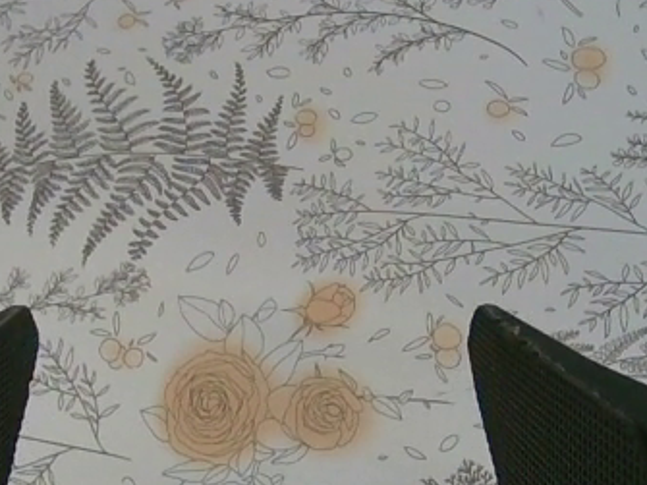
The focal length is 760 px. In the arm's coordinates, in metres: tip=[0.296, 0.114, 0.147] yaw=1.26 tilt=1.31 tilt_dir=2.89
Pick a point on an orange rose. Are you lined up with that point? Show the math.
Orange rose: pixel (215, 393)
Going straight down, the gripper lands at: (333, 437)
Error right in the picture ≈ -0.043 m
Error up in the picture ≈ 0.018 m
Picture right, in the arm's axes = (cos(yaw), sin(yaw)) = (cos(1.26), sin(1.26)) = (0.306, 0.952)
Picture up, in the arm's axes = (-sin(yaw), cos(yaw)) = (-0.952, 0.306)
Move = error right × picture right + error up × picture up = -0.043 × (0.306, 0.952) + 0.018 × (-0.952, 0.306) = (-0.030, -0.035) m
Goal = tip + move = (0.296, 0.114) + (-0.030, -0.035) = (0.266, 0.079) m
Length of the move = √((-0.030)² + (-0.035)²) = 0.046 m
Lined up (within 0.02 m)? 0.046 ≥ 0.02, so no
